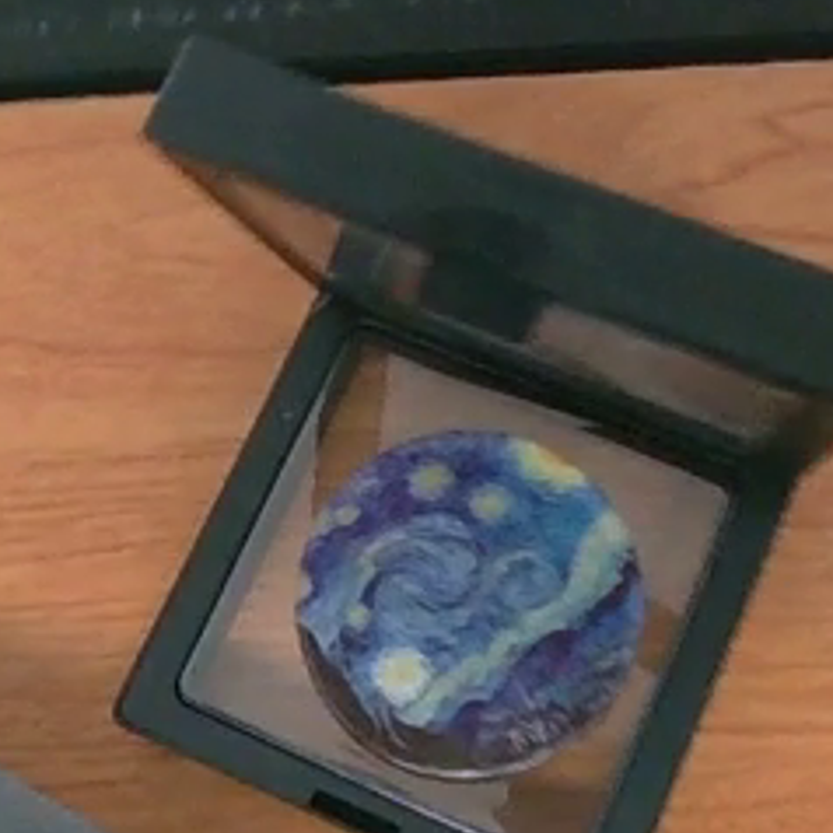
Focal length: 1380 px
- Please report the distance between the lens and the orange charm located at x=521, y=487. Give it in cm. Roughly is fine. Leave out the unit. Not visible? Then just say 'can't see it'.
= can't see it
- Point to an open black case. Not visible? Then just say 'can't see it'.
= x=505, y=197
